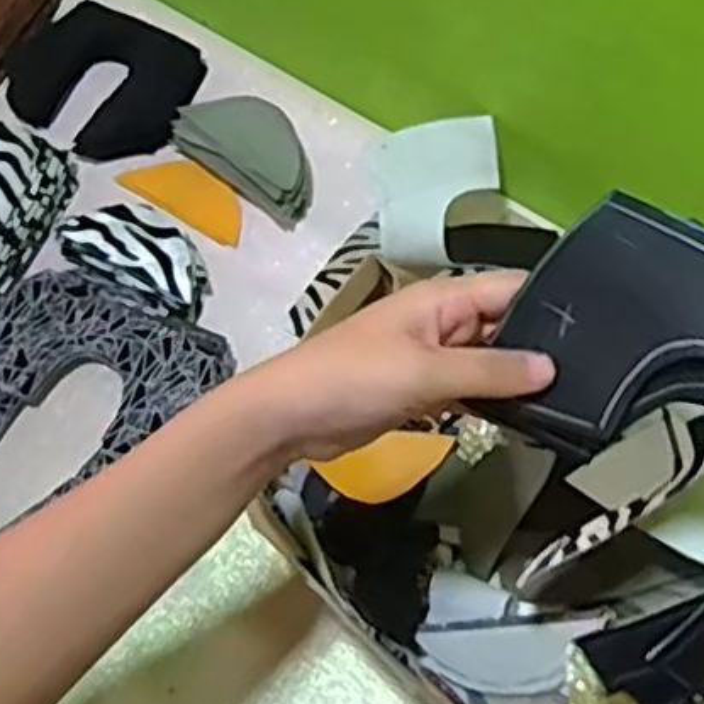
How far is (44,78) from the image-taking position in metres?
0.781

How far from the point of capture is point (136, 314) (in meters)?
0.661

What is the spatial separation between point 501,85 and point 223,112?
215 millimetres

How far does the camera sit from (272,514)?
1.738 feet

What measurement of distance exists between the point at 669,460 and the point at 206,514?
0.838ft

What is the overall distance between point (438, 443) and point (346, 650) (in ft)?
0.426

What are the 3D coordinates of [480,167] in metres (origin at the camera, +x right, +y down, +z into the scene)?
(0.085, -0.124, 0.638)

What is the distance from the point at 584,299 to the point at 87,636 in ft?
0.747

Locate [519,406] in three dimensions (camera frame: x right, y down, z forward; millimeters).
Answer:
(65, 19, 390)

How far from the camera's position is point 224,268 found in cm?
71.8

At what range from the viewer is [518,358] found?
375 millimetres

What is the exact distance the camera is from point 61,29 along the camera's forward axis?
79.6 cm

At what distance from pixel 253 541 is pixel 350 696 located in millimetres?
104

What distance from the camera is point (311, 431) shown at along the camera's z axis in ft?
1.269

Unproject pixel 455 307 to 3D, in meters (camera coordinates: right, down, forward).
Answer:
(0.040, -0.019, 0.386)

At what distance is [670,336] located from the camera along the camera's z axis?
1.178 ft

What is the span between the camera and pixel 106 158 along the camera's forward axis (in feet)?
2.448

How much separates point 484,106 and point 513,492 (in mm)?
267
